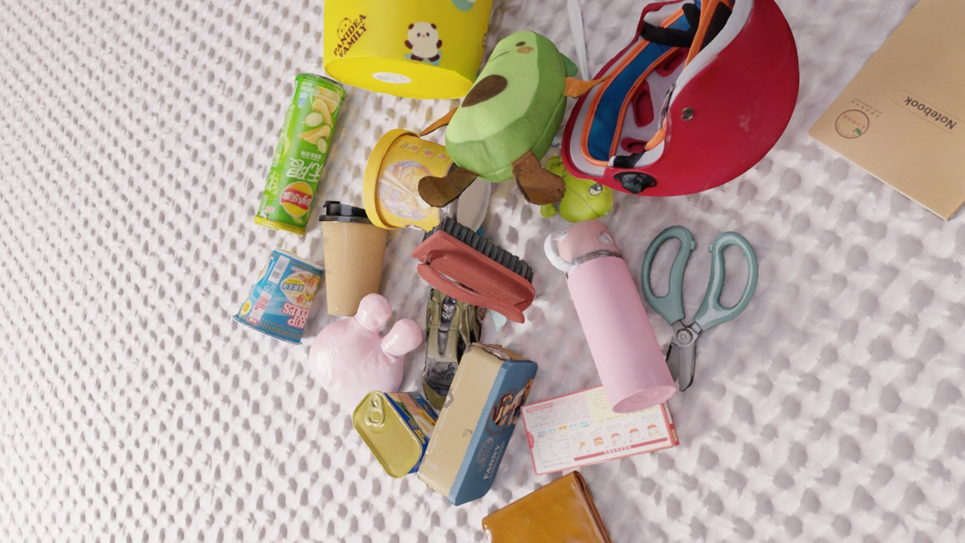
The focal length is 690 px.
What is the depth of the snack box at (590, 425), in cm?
73.1
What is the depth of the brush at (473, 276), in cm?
76.3
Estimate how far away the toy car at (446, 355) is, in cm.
82.2
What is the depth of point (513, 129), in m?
0.676
